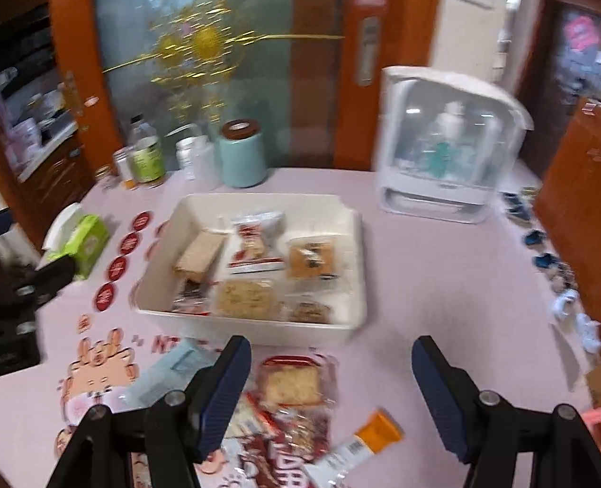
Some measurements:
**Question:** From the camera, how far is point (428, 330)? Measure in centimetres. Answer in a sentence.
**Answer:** Relative to the camera, point (428, 330) sits at a depth of 40.4 centimetres.

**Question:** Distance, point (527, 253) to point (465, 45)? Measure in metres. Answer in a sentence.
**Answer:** A string stretched from point (527, 253) to point (465, 45) would measure 0.495 metres.

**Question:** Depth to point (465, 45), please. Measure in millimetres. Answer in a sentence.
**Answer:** The depth of point (465, 45) is 432 millimetres.

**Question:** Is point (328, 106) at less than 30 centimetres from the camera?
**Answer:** no

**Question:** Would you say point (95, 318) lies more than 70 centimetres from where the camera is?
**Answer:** no

